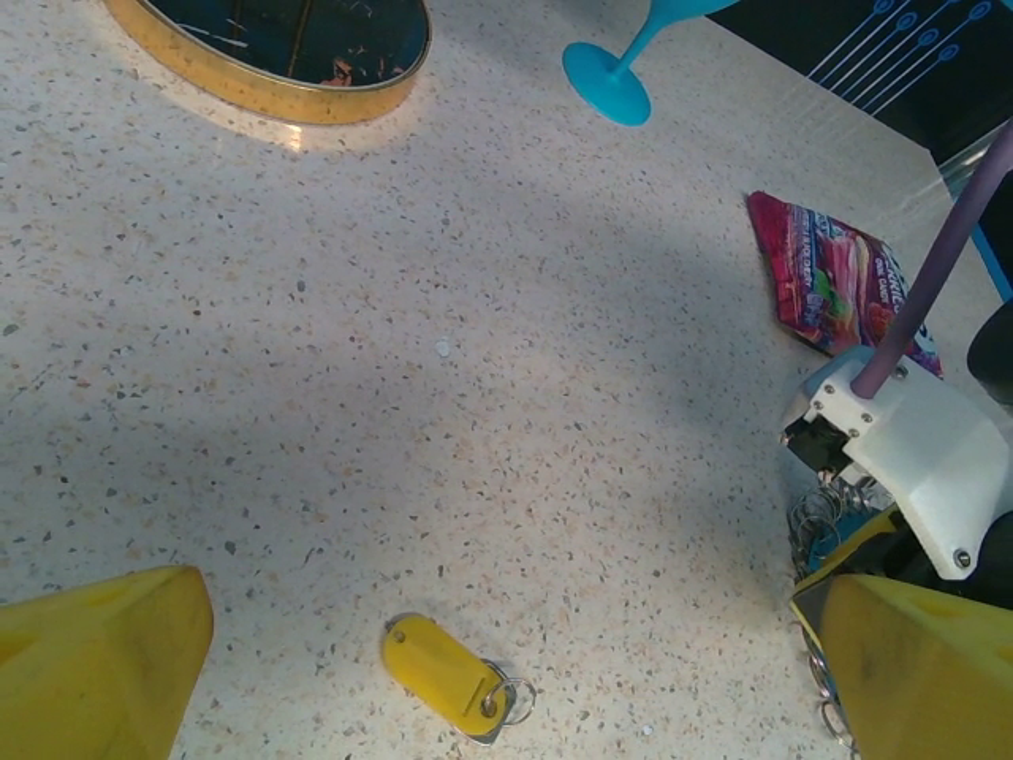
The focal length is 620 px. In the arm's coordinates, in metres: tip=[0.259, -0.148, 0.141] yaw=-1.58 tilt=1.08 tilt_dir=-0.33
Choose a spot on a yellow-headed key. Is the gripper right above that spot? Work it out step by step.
Yellow-headed key: at (442, 673)
Going straight down, the gripper lands at: (304, 668)
Error right in the picture: about 0.045 m
Error up in the picture: about 0.000 m
Picture right, in the arm's axes = (cos(yaw), sin(yaw)) = (cos(-1.58), sin(-1.58)) = (-0.009, -1.000)
Picture up, in the arm's axes = (-sin(yaw), cos(yaw)) = (1.000, -0.009)
Move = error right * picture right + error up * picture up = 0.045 * (-0.009, -1.000) + 0.000 * (1.000, -0.009) = (0.000, -0.045) m
Target = tip + move = (0.259, -0.148) + (0.000, -0.045) = (0.259, -0.193) m
Distance to move = sqrt(0.000^2 + (-0.045)^2) = 0.045 m
Lined up (within 0.02 m)? 0.045 >= 0.02, so no
